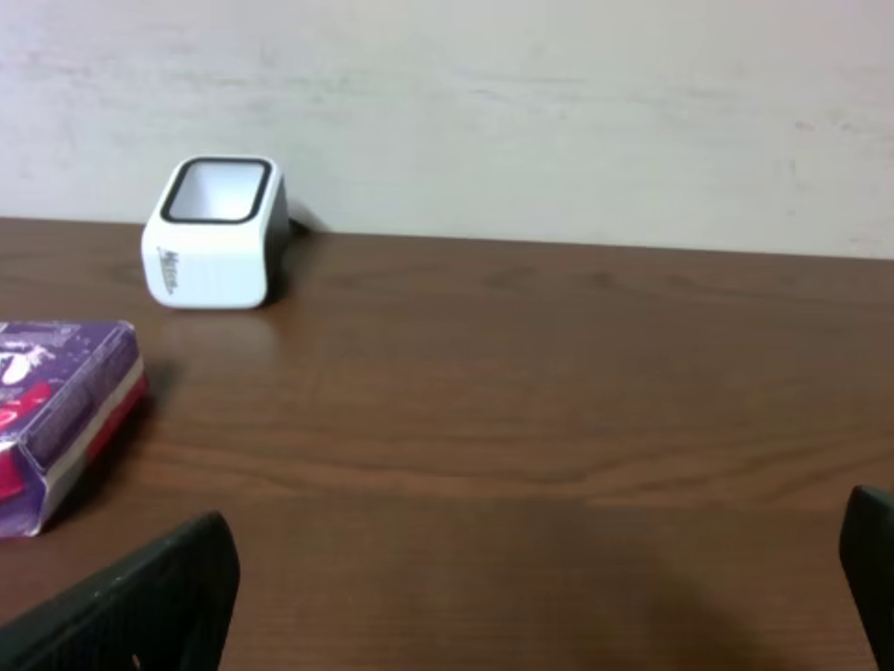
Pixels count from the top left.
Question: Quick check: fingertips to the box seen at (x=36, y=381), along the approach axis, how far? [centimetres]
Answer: Roughly 18.0 cm ahead of the tips.

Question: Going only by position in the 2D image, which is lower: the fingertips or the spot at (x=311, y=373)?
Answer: The fingertips are lower in the 2D image.

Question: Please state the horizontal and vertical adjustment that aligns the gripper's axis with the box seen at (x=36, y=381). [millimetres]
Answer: Shift 236 mm left and 70 mm down.

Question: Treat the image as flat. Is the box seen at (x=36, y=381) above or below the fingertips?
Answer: The box seen at (x=36, y=381) appears above the fingertips in the image.

